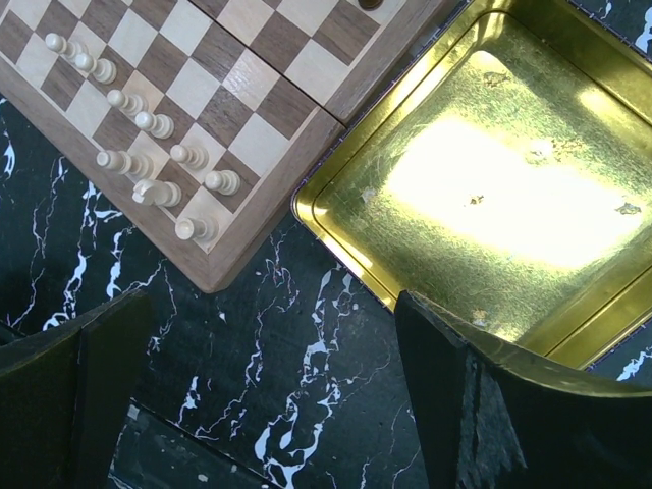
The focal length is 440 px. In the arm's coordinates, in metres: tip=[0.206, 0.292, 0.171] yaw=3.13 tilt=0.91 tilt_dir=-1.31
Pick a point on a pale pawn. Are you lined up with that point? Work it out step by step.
Pale pawn: pixel (156, 124)
Spot straight below the gripper: (351, 272)
Gap right in the image ≈ -0.122 m
Gap up in the image ≈ 0.098 m
Image right, in the arm's axes = (cos(yaw), sin(yaw)) = (cos(3.13), sin(3.13)) = (-1.000, 0.012)
Image up, in the arm's axes = (-sin(yaw), cos(yaw)) = (-0.012, -1.000)
Move = gap right * image right + gap up * image up = -0.122 * (-1.000, 0.012) + 0.098 * (-0.012, -1.000) = (0.121, -0.099) m
New position = tip + move = (0.206, 0.292) + (0.121, -0.099) = (0.327, 0.193) m
Distance to move = sqrt(0.121^2 + (-0.099)^2) = 0.156 m
Lined up (within 0.02 m)? 0.156 >= 0.02, so no
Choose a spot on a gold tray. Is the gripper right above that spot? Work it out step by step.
Gold tray: pixel (515, 196)
Spot straight below the gripper: (351, 272)
Gap right in the image ≈ 0.099 m
Gap up in the image ≈ 0.047 m
Image right, in the arm's axes = (cos(yaw), sin(yaw)) = (cos(3.13), sin(3.13)) = (-1.000, 0.012)
Image up, in the arm's axes = (-sin(yaw), cos(yaw)) = (-0.012, -1.000)
Move = gap right * image right + gap up * image up = 0.099 * (-1.000, 0.012) + 0.047 * (-0.012, -1.000) = (-0.100, -0.046) m
New position = tip + move = (0.206, 0.292) + (-0.100, -0.046) = (0.106, 0.246) m
Distance to move = sqrt((-0.100)^2 + (-0.046)^2) = 0.110 m
Lined up (within 0.02 m)? 0.110 >= 0.02, so no
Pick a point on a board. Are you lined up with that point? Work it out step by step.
Board: pixel (246, 116)
Spot straight below the gripper: (351, 272)
Gap right in the image ≈ -0.063 m
Gap up in the image ≈ 0.101 m
Image right, in the arm's axes = (cos(yaw), sin(yaw)) = (cos(3.13), sin(3.13)) = (-1.000, 0.012)
Image up, in the arm's axes = (-sin(yaw), cos(yaw)) = (-0.012, -1.000)
Move = gap right * image right + gap up * image up = -0.063 * (-1.000, 0.012) + 0.101 * (-0.012, -1.000) = (0.062, -0.102) m
New position = tip + move = (0.206, 0.292) + (0.062, -0.102) = (0.268, 0.190) m
Distance to move = sqrt(0.062^2 + (-0.102)^2) = 0.119 m
Lined up (within 0.02 m)? 0.119 >= 0.02, so no
